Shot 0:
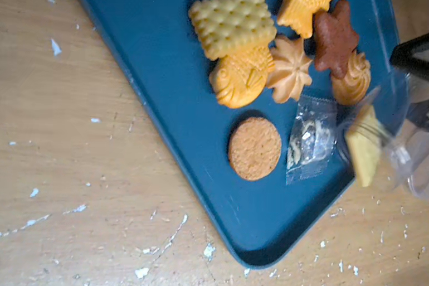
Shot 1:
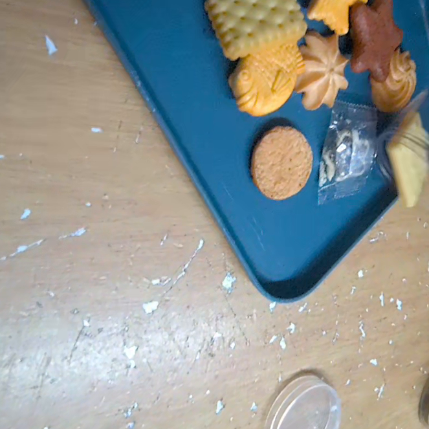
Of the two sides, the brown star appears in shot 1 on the right.
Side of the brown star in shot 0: right.
